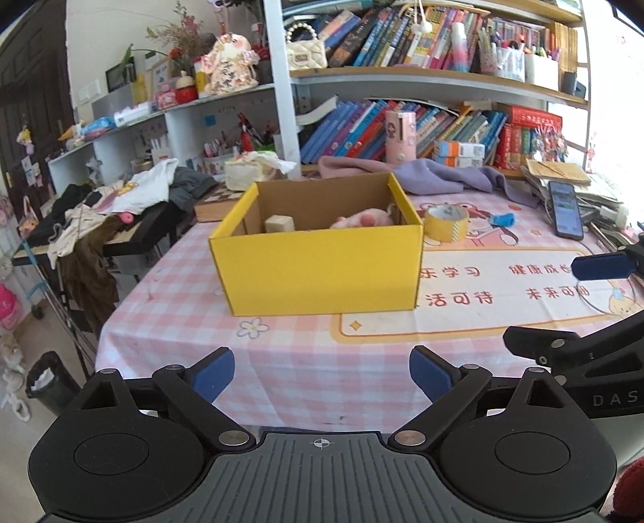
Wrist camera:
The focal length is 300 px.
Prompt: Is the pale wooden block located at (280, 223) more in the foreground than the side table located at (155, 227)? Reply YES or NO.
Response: YES

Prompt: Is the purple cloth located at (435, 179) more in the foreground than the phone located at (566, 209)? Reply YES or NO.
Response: NO

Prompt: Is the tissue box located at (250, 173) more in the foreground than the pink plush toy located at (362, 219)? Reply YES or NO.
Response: NO

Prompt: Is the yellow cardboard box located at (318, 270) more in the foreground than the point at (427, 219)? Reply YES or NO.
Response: YES

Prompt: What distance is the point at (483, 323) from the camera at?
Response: 0.336 meters

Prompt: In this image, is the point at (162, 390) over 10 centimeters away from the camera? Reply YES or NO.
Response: NO

